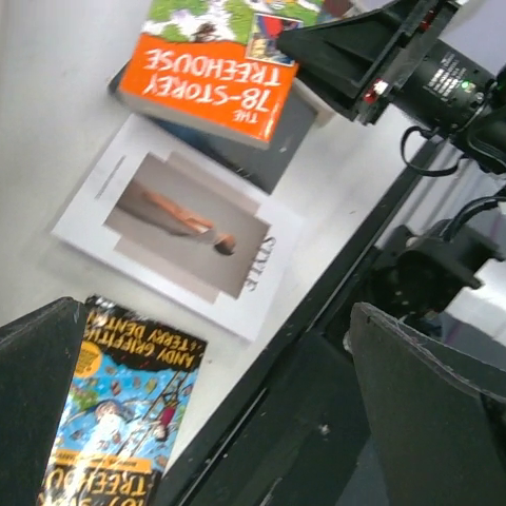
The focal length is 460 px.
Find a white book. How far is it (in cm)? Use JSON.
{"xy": [169, 218], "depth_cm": 45.8}
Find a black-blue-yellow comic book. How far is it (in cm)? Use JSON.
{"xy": [141, 357], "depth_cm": 43.9}
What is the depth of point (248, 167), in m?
0.530
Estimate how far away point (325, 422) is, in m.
0.505
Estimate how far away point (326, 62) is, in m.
0.346
